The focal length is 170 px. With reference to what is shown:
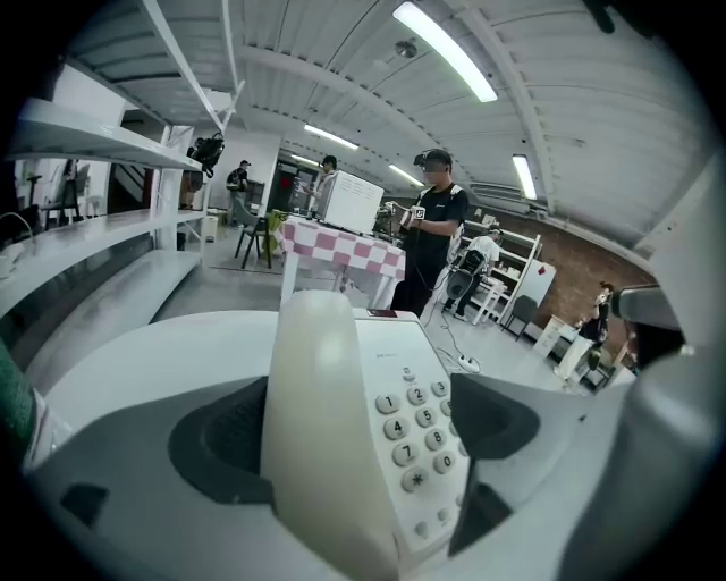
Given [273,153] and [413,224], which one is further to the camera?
[273,153]

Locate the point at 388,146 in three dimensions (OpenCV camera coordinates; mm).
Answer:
(567, -3472, 3339)

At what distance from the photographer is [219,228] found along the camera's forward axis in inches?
103.46

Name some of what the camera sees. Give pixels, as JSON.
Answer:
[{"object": "tabletop", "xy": [135, 352]}, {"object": "telephone", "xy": [339, 443]}]

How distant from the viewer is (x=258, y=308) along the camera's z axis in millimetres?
1268

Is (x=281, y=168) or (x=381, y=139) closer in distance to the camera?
(x=381, y=139)

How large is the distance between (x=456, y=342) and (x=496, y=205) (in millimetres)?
4024

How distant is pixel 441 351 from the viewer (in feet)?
5.136

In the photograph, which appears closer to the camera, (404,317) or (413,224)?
(404,317)

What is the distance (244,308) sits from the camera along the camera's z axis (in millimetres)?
1206

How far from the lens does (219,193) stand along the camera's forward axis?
3.419m

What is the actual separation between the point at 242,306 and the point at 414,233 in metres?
1.448

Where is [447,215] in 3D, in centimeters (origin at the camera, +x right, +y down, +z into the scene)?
(55.5, -51.9, 102.6)

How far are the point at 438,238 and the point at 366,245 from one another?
60.1 cm

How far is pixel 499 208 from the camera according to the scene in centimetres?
349.5

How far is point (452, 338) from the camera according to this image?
1887mm

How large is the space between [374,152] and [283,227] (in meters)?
4.839

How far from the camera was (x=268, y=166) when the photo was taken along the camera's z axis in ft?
12.735
